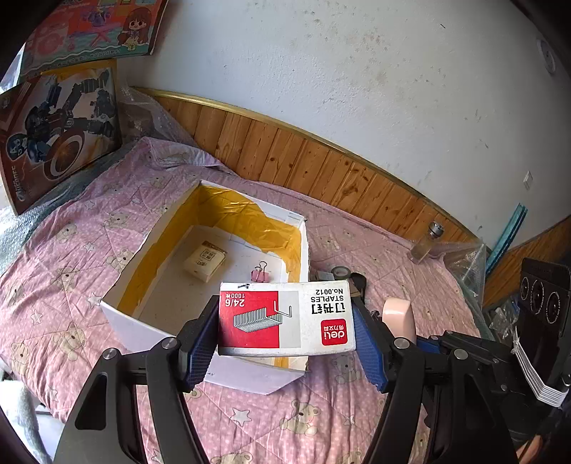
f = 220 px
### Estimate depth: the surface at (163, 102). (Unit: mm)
575 millimeters or so.

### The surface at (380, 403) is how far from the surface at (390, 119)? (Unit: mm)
Roughly 794 millimeters in a straight line.

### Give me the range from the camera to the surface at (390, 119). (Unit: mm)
595 millimeters from the camera.

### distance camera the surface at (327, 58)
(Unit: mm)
The camera is 496 millimeters from the surface at (327, 58).

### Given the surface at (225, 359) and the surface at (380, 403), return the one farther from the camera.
The more distant is the surface at (380, 403).

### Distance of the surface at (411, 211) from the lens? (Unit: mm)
792 millimeters or so.

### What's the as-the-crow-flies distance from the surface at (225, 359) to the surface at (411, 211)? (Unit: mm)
Looks like 871 millimeters.

